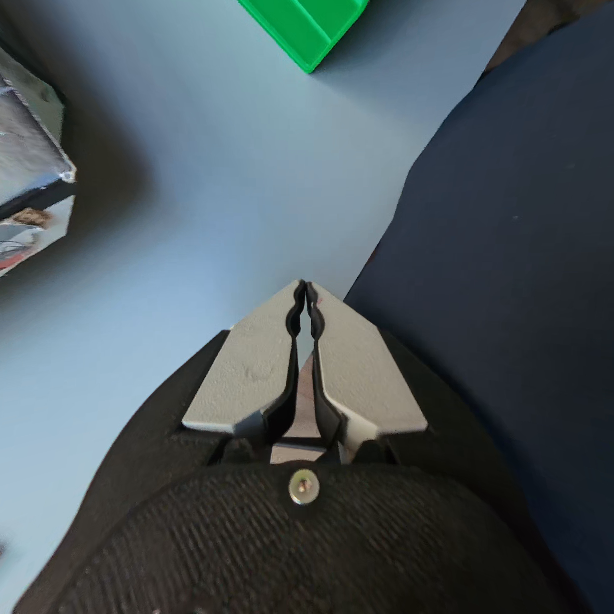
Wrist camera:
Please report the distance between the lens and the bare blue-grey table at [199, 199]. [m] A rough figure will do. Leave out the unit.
0.16

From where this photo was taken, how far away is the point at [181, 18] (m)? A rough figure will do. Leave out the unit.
0.15

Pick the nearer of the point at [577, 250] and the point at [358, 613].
point at [358, 613]

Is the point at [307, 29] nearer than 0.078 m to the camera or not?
No

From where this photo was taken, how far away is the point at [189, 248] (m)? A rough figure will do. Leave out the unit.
0.17

